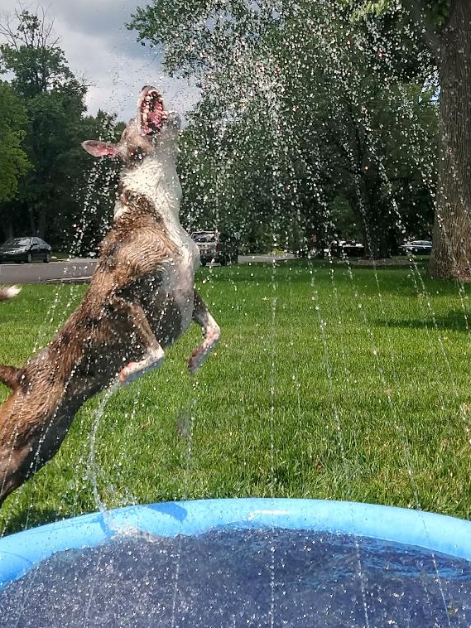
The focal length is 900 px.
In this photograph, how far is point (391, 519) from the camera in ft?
12.6

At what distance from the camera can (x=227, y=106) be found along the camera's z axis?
22516 mm

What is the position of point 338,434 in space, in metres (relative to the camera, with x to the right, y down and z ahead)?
(0.69, 0.79, 6.09)

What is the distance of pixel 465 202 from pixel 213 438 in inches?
497

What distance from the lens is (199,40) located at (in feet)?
75.7

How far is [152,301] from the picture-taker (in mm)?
3595

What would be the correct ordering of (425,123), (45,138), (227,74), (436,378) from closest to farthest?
(436,378), (227,74), (425,123), (45,138)

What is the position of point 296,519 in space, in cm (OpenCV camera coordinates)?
(26, 86, 393)

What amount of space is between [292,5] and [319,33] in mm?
1476

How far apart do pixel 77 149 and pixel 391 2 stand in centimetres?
4290

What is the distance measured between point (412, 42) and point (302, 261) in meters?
14.6

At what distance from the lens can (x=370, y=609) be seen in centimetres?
321

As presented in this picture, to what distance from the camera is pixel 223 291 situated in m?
17.8

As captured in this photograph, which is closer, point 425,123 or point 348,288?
point 348,288

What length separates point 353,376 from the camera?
8012 mm

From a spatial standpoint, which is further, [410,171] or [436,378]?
[410,171]

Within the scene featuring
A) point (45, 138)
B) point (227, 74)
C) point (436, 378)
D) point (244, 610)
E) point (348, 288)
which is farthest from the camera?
point (45, 138)

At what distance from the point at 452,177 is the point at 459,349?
335 inches

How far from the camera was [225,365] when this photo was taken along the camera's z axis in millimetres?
8611

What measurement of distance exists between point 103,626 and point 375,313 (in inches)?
413

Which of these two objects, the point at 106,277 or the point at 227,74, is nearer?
the point at 106,277

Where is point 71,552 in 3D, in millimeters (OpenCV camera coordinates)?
(-655, 946, 3797)

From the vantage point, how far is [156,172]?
3647 millimetres
